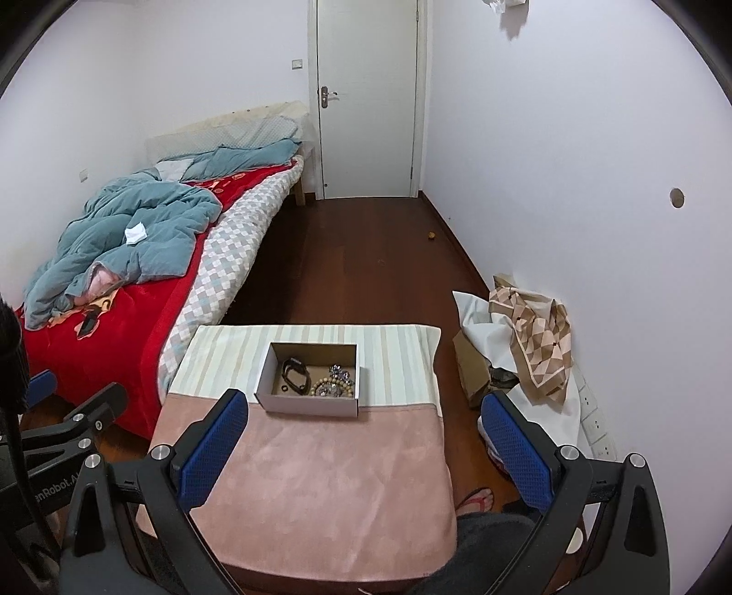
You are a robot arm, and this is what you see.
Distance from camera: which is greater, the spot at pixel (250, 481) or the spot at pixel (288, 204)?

The spot at pixel (288, 204)

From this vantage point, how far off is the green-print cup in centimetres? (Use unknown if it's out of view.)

unknown

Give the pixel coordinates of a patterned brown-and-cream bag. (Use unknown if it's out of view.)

(535, 339)

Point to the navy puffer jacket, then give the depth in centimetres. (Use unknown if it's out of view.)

unknown

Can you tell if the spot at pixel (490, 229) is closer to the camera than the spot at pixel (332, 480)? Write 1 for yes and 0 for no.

0

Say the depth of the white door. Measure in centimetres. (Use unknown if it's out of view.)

~181.8cm

